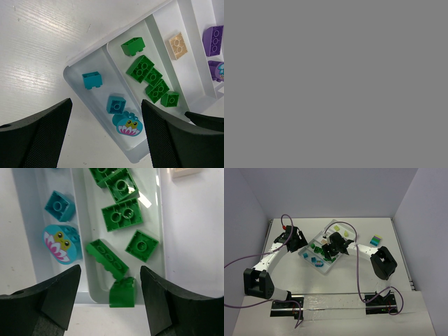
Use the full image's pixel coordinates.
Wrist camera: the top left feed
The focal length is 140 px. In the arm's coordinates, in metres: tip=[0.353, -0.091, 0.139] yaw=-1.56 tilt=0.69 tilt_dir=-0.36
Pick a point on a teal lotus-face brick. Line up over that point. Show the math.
Teal lotus-face brick: at (127, 124)
Spot straight below the gripper: (92, 82)
Error right in the picture ≈ 0.073 m
Error up in the picture ≈ -0.096 m
Picture right, in the arm's axes = (cos(yaw), sin(yaw)) = (cos(-1.56), sin(-1.56)) = (0.011, -1.000)
Picture up, in the arm's axes = (-sin(yaw), cos(yaw)) = (1.000, 0.011)
Move = error right × picture right + error up × picture up = 0.073 × (0.011, -1.000) + (-0.096) × (1.000, 0.011) = (-0.095, -0.074) m
Goal = tip + move = (0.353, -0.091) + (-0.095, -0.074) = (0.258, -0.165) m
Length of the move = √((-0.095)² + (-0.074)²) = 0.120 m
Lined up to begin with (within 0.02 m)? 0.120 ≥ 0.02, so no
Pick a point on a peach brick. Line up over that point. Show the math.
Peach brick: at (177, 45)
Spot straight below the gripper: (92, 82)
Error right in the picture ≈ 0.179 m
Error up in the picture ≈ 0.066 m
Picture right, in the arm's axes = (cos(yaw), sin(yaw)) = (cos(-1.56), sin(-1.56)) = (0.011, -1.000)
Picture up, in the arm's axes = (-sin(yaw), cos(yaw)) = (1.000, 0.011)
Move = error right × picture right + error up × picture up = 0.179 × (0.011, -1.000) + 0.066 × (1.000, 0.011) = (0.068, -0.178) m
Goal = tip + move = (0.353, -0.091) + (0.068, -0.178) = (0.421, -0.269) m
Length of the move = √(0.068² + (-0.178)²) = 0.191 m
Lined up to begin with (within 0.02 m)? 0.191 ≥ 0.02, so no
